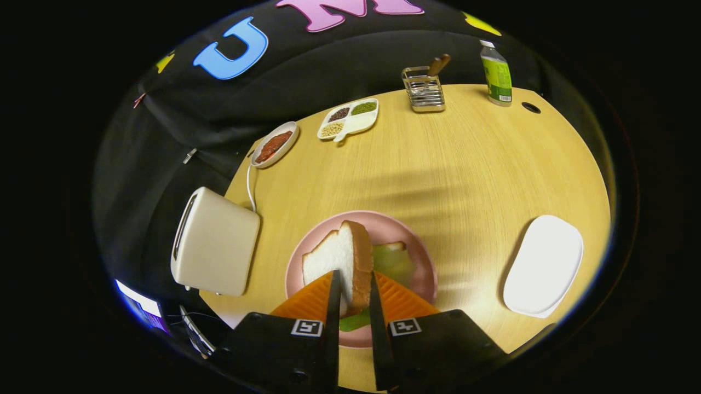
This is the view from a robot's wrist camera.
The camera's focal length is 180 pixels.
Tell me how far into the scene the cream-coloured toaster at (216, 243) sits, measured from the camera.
249mm
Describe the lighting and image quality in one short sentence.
The table is brightly lit, with strong fisheye distortion and dark edges around the view.
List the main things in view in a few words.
Table, toaster, bread, pink plate, bottle, white tray, small dishes, gripper
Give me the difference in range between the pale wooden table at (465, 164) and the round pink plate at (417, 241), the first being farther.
49mm
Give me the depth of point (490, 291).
138mm
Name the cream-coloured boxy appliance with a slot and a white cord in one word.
Toaster
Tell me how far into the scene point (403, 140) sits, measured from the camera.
306mm
